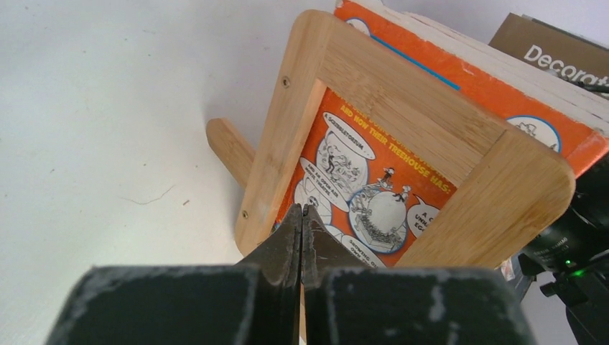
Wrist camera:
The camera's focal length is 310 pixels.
In camera coordinates, pixel (392, 103) has a depth of 13.5 cm.
Pixel (128, 106) sits 23.5 cm from the camera.
Pixel (552, 142) has a depth from the camera of 10.7 cm.
The distance from pixel (569, 29) to pixel (552, 142) is 48.7 cm.
